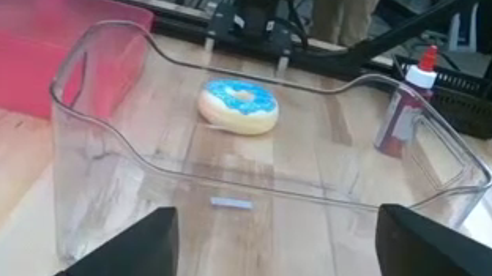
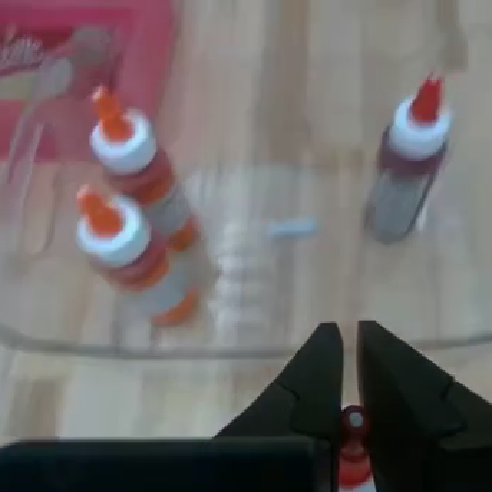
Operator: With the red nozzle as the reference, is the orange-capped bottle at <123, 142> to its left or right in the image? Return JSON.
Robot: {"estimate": "left"}
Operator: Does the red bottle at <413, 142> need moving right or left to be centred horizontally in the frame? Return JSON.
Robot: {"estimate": "left"}
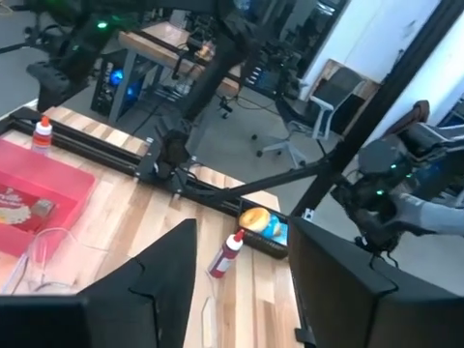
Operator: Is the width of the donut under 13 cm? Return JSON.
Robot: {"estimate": true}
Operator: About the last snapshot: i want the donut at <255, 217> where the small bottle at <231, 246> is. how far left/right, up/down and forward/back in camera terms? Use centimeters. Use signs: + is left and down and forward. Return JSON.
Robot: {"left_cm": 6.3, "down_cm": 3.8, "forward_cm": -14.3}
